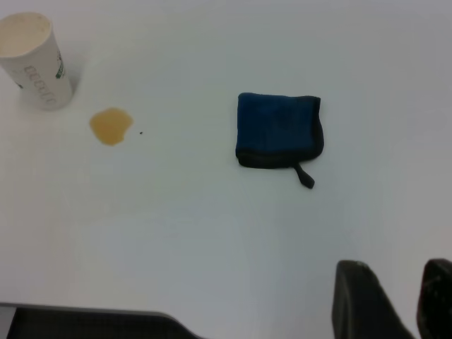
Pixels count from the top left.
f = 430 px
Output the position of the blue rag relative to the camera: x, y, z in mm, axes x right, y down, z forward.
76, -55, 568
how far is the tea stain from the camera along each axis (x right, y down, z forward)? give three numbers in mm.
-158, -68, 615
